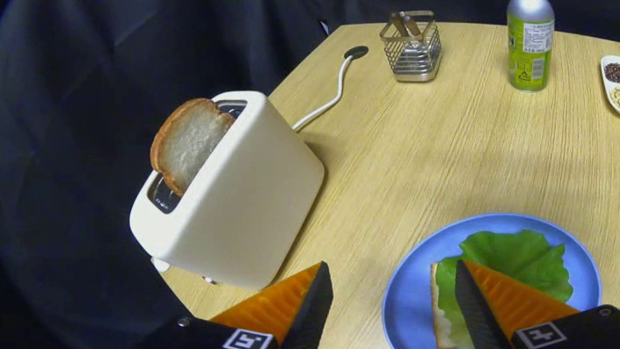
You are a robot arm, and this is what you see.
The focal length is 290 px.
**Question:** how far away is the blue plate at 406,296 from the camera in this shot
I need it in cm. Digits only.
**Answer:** 24.9

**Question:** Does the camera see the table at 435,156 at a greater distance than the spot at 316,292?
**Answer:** yes

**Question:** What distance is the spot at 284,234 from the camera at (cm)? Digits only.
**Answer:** 35.0

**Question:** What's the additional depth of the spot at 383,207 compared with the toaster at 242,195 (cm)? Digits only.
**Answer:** 5.0

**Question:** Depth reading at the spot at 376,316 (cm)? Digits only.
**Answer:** 27.0

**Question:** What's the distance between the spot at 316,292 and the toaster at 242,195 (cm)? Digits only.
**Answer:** 18.6

